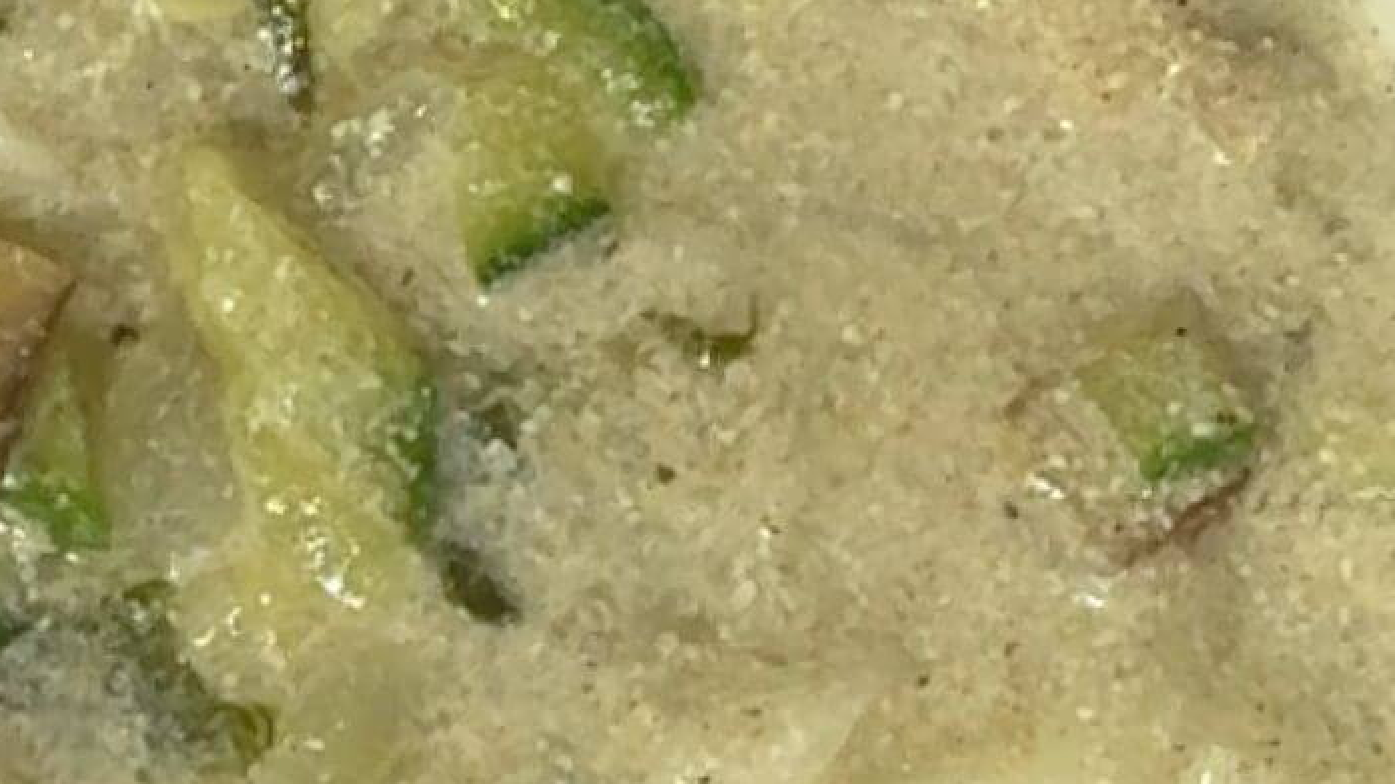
- Find the distance between the green vegetable chunk near (306, 382) and the spot at (1322, 567).
- Approximately 6.1 centimeters.
- How far is the green vegetable chunk near (306, 382) from me, looking through this camera?
- Approximately 28.0 centimeters.
- What depth does the camera see the spot at (789, 226) at?
- Approximately 28.8 centimeters.
- Can you tell how far the spot at (1322, 567) is from the camera?
- Approximately 29.0 centimeters.
